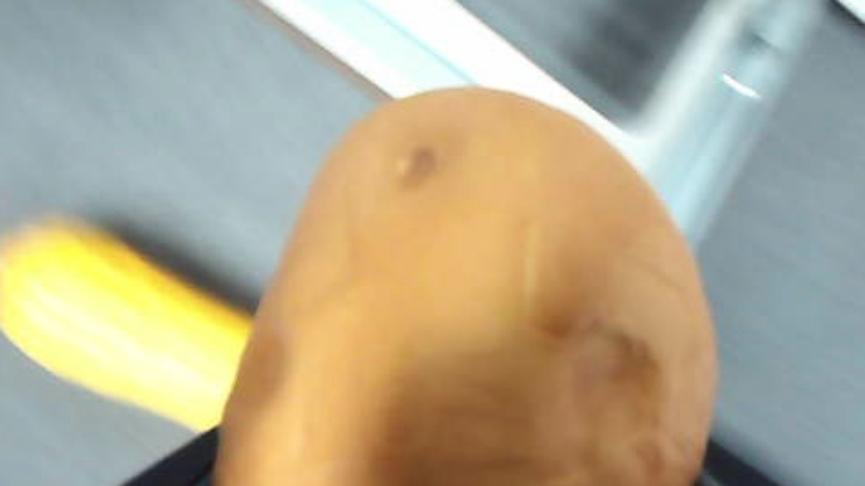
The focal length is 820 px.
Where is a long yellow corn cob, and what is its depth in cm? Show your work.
Pixel: (78, 300)
Edge pixels: (82, 385), (139, 254)
Span in the image = sqrt((139 - 82)**2 + (385 - 254)**2) = 143 px
Real span ~ 4.7 cm
Depth = focal length * real span / span in the image = 820 * 4.7 / 143 = 27.0 cm
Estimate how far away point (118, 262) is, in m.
0.269
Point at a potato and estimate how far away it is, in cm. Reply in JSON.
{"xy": [466, 425], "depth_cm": 7.9}
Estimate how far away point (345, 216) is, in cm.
9.1
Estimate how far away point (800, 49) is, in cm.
38.0
